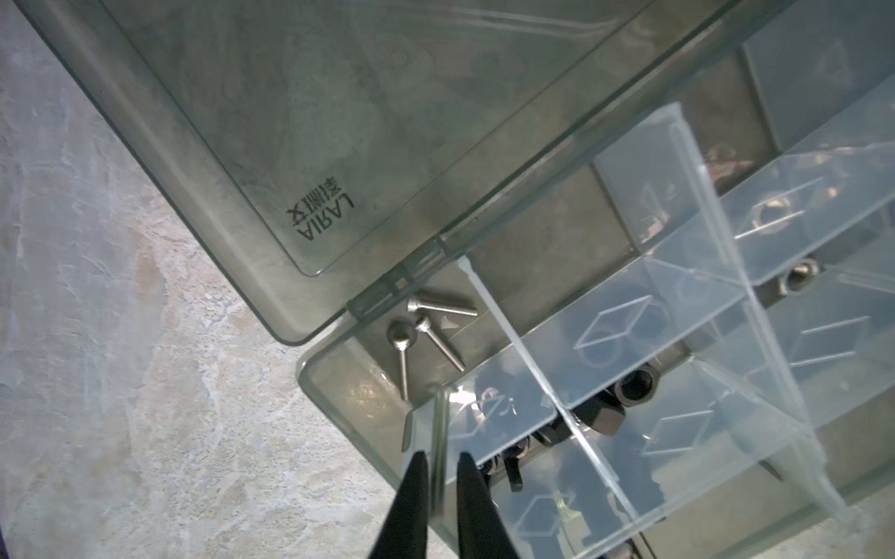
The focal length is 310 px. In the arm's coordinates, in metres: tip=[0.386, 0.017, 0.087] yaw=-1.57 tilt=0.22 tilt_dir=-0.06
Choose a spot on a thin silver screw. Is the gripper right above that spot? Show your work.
Thin silver screw: pixel (404, 369)
Where the gripper would land: (443, 456)
Offset right in the image ~ -0.020 m
Offset up in the image ~ -0.009 m, after correcting for the viewing angle (in raw pixels, the point is above the landing spot)
Image right, in the arm's axes = (cos(yaw), sin(yaw)) = (cos(-1.57), sin(-1.57)) = (0.001, -1.000)
Image up, in the arm's axes = (-sin(yaw), cos(yaw)) = (1.000, 0.001)
Move = offset right * image right + offset up * image up = -0.020 * (0.001, -1.000) + (-0.009) * (1.000, 0.001) = (-0.009, 0.020) m
New position = tip + move = (0.386, 0.017) + (-0.009, 0.020) = (0.377, 0.037) m
Length of the move = sqrt((-0.009)**2 + 0.020**2) = 0.022 m
Lined up (within 0.02 m)? 0.022 >= 0.02, so no
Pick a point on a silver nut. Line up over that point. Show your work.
Silver nut: pixel (799, 281)
Where the gripper would land: (443, 456)
Offset right in the image ~ 0.178 m
Offset up in the image ~ 0.034 m
Image right, in the arm's axes = (cos(yaw), sin(yaw)) = (cos(-1.57), sin(-1.57)) = (0.001, -1.000)
Image up, in the arm's axes = (-sin(yaw), cos(yaw)) = (1.000, 0.001)
Move = offset right * image right + offset up * image up = 0.178 * (0.001, -1.000) + 0.034 * (1.000, 0.001) = (0.034, -0.178) m
New position = tip + move = (0.386, 0.017) + (0.034, -0.178) = (0.420, -0.161) m
Length of the move = sqrt(0.034**2 + (-0.178)**2) = 0.181 m
Lined up before moving (within 0.02 m)? 0.181 >= 0.02, so no
